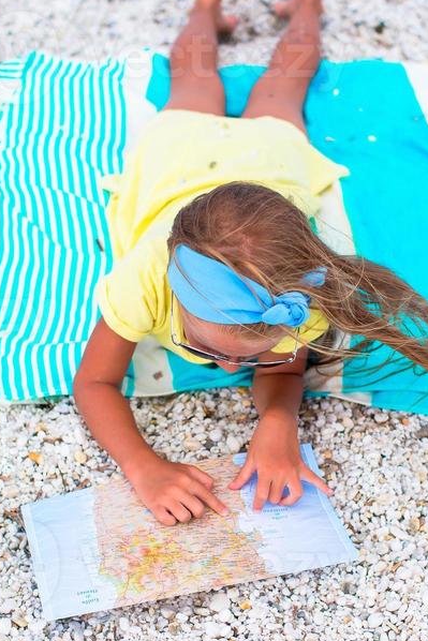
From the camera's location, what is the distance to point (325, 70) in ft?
11.9

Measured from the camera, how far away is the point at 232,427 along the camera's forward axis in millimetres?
2646

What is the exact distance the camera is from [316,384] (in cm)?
268

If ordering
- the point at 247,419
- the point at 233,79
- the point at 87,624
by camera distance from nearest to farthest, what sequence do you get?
1. the point at 87,624
2. the point at 247,419
3. the point at 233,79

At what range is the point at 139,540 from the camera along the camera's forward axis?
7.60 feet

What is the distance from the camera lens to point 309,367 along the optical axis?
2.70 metres

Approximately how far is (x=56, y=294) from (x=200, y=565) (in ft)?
3.52

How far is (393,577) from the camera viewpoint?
2324 mm

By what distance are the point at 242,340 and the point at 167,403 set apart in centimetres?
65

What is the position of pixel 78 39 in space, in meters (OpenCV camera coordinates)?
(-0.61, -1.26, 3.93)

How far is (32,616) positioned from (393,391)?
4.05 ft

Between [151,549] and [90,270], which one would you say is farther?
[90,270]

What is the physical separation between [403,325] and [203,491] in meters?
0.70

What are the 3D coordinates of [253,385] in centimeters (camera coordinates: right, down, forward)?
(12, 20, 267)

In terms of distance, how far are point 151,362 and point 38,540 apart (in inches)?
26.3

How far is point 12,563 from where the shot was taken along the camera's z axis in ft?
7.65

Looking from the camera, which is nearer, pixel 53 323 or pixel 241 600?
pixel 241 600

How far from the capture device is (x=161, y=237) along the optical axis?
97.6 inches

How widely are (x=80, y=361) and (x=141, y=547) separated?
596 millimetres

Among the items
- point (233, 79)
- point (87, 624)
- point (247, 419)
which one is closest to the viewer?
point (87, 624)

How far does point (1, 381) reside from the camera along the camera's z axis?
8.73 ft

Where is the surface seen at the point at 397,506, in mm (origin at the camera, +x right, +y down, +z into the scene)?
(520, 528, 2468)

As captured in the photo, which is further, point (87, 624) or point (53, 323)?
point (53, 323)
